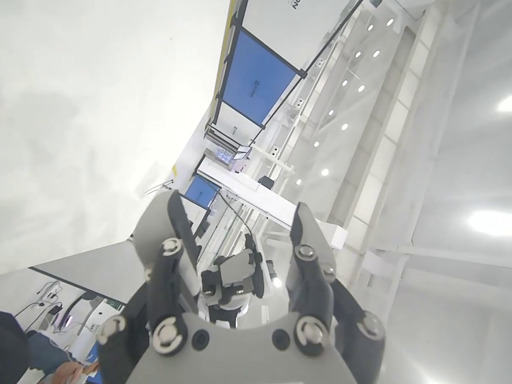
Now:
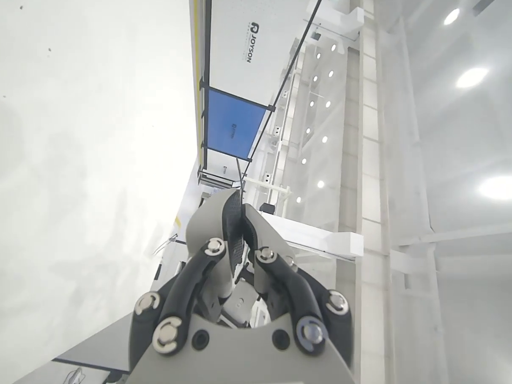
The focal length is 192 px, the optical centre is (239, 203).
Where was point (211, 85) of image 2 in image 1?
[244, 25]
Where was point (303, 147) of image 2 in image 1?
[320, 129]
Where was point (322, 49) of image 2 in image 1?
[377, 20]
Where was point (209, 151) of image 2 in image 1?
[223, 104]
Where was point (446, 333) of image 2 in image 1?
[390, 334]
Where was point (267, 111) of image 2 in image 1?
[297, 76]
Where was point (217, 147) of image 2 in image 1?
[233, 103]
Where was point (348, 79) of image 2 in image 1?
[391, 66]
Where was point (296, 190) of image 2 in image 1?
[299, 171]
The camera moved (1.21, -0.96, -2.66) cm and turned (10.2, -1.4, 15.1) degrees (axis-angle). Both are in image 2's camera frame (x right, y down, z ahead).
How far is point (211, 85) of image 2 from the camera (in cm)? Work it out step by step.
Same point in image 1: (244, 25)
Lens distortion: small
Without the rotation = (244, 25) rotated by (-10.2, 1.4, -15.1) degrees = (211, 83)
Parallax in y = 83 − 85 = -2 px, too small to triangulate
Depth by eye ≈ 238.2 cm
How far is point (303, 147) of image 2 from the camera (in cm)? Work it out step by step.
Same point in image 1: (320, 129)
Lens distortion: small
Without the rotation = (320, 129) rotated by (-10.2, 1.4, -15.1) degrees = (304, 147)
Parallax in x = 304 − 303 = 1 px, too small to triangulate
Depth by eye ≈ 590.6 cm
